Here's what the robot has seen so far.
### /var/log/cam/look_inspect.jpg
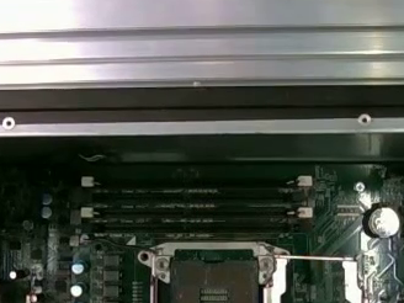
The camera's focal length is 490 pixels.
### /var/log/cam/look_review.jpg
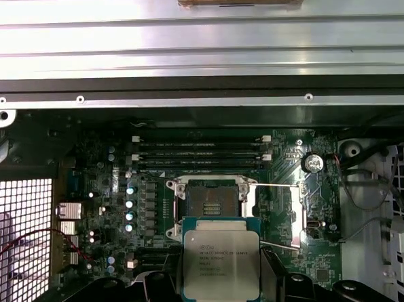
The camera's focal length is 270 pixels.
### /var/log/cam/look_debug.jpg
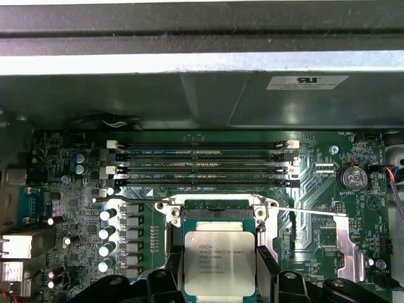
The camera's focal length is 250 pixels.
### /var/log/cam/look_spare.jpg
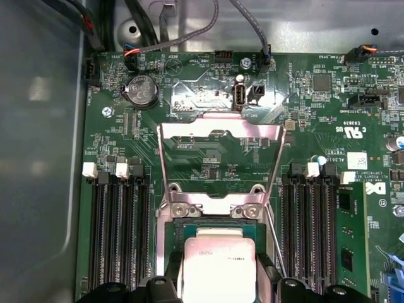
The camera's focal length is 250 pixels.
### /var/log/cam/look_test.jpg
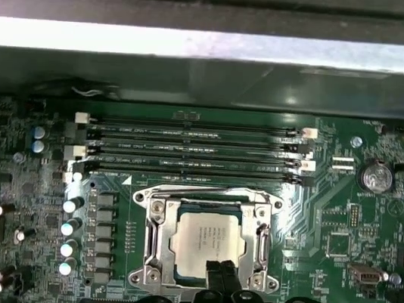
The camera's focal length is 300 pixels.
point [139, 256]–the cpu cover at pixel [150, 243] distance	13 millimeters
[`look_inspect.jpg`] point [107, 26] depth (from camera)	373 millimeters
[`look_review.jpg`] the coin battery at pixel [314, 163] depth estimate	296 millimeters
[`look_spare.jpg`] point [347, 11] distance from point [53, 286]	275 millimeters
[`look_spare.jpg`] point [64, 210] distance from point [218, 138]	107 millimeters
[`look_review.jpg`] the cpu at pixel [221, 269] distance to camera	145 millimeters
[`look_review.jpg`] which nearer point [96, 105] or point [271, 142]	point [96, 105]
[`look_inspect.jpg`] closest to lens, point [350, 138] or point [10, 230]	point [350, 138]
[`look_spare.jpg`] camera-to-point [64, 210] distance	153 millimeters
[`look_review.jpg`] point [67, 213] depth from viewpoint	279 millimeters
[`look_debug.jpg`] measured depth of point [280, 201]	208 millimeters
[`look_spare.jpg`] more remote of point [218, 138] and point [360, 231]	point [218, 138]
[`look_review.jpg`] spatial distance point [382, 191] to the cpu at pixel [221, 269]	259 millimeters
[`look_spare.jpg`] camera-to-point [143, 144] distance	169 millimeters
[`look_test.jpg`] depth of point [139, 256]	202 millimeters
